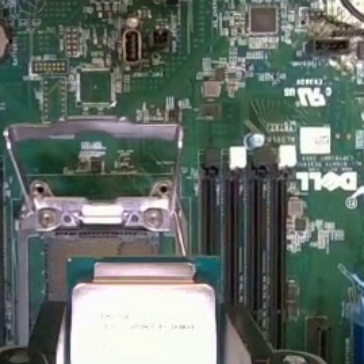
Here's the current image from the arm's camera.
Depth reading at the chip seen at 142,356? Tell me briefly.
0.139 m from the camera.
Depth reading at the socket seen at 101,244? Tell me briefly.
0.230 m from the camera.
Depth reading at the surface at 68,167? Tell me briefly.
0.233 m from the camera.
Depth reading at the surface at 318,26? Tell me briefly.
0.240 m from the camera.
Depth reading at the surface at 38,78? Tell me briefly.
0.230 m from the camera.
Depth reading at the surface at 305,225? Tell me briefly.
0.245 m from the camera.
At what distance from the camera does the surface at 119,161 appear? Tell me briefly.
0.235 m or so.
